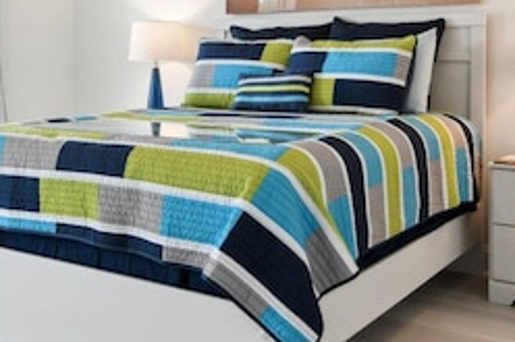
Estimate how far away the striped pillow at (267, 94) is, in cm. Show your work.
Endpoints: (235, 92), (311, 92)
Actual size ≈ 34.7 cm
Apparent size = 311 − 235 = 76 px
Focal length ≈ 750 px
Depth = focal length × actual size ÷ apparent size = 750 × 34.7 ÷ 76 = 342.4 cm
